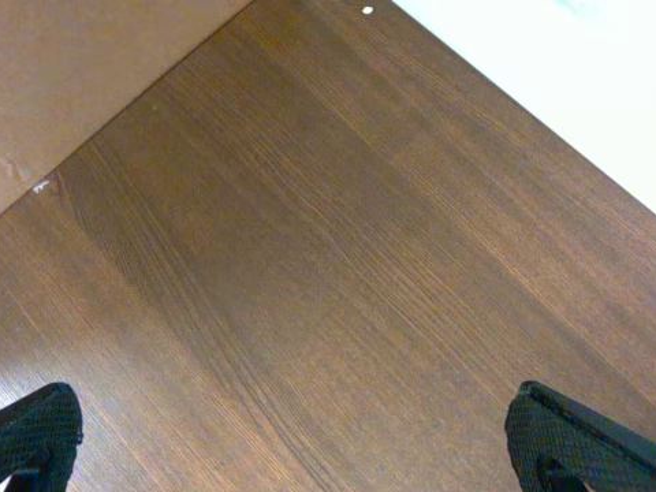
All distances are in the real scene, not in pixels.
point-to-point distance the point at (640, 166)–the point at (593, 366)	19.6 centimetres
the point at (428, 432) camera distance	40.8 centimetres
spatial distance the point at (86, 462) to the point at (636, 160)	59.3 centimetres
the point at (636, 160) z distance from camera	43.8 centimetres
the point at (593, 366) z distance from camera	42.4 centimetres
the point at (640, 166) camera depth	43.8 centimetres
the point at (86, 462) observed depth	39.8 centimetres
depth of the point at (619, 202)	46.0 centimetres
